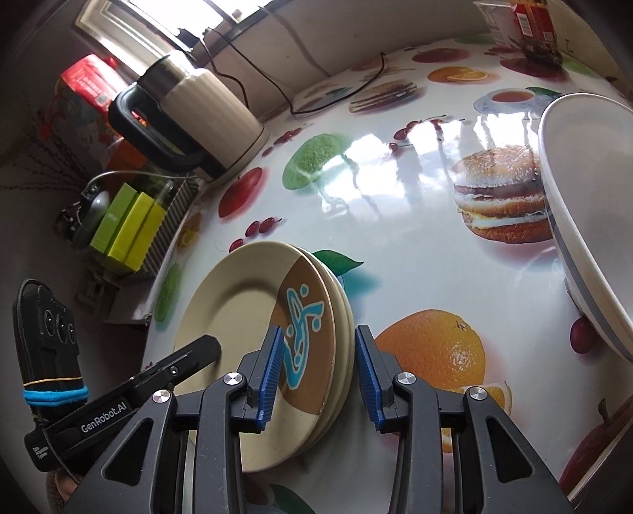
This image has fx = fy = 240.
Estimate the distance between the camera and pixel 367,308.
Answer: 13.4 cm
Guess how far the kettle near 198,115 is from the lens.
Answer: 26.6 cm
From where the camera sits, does pixel 188,140 lie nearer than pixel 224,282?
Answer: No
Which object has the greater depth, pixel 204,141 or pixel 189,329?
Answer: Pixel 204,141
What is the distance between pixel 275,348 and the kettle near 198,115, measured point to point?
Answer: 33.9 cm
Taking depth into account, what's the distance between pixel 204,141 and pixel 362,94?
Answer: 23.4 cm
How far from the camera would you say pixel 362,94 is?
Answer: 26.7 cm
